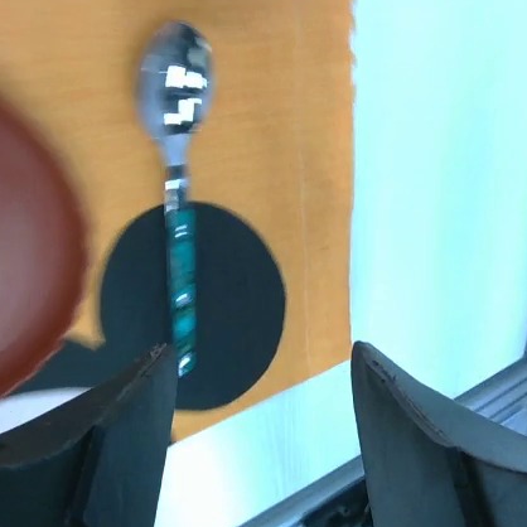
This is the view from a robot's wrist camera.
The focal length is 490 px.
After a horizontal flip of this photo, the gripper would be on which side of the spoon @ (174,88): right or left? Left
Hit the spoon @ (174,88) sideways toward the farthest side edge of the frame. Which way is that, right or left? Right
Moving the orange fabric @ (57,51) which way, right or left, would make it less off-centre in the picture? Right
